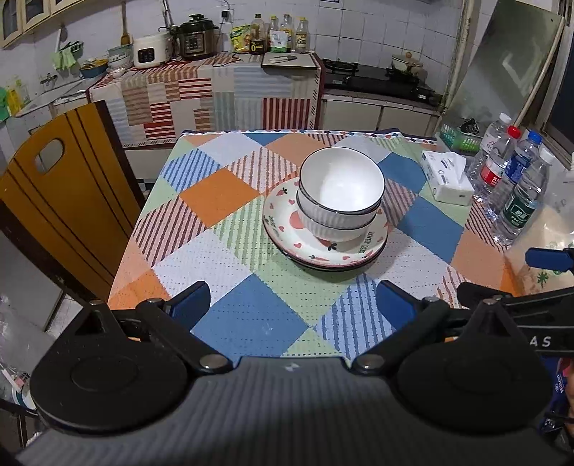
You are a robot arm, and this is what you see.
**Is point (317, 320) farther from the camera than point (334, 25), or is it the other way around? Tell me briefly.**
I'd go with point (334, 25).

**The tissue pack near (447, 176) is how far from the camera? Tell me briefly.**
Estimated at 0.506m.

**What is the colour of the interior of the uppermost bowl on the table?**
The interior of the uppermost bowl is white.

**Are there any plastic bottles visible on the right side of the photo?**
Yes, there are.

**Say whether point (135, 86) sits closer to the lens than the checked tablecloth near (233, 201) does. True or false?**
false

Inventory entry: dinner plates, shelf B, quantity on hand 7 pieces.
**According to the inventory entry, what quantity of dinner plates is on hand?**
The quantity of dinner plates on hand is 7 pieces.

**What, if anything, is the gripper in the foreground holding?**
Nothing.

